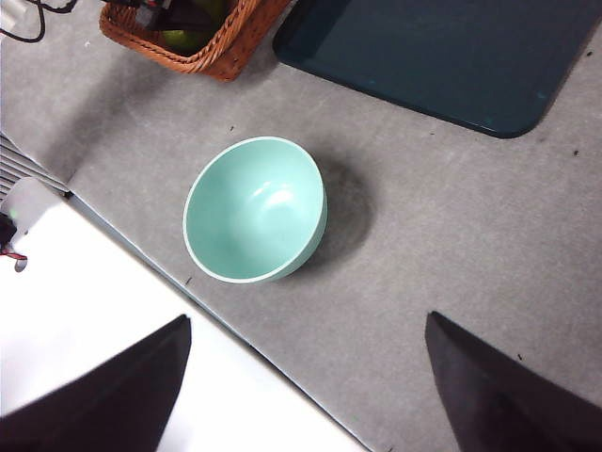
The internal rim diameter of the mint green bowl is 11.2 cm.
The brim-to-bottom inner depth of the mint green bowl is 5.4 cm.
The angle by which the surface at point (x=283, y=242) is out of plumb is 82°.
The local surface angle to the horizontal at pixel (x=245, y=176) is 67°.
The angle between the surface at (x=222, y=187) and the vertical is 16°.
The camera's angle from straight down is 29°.
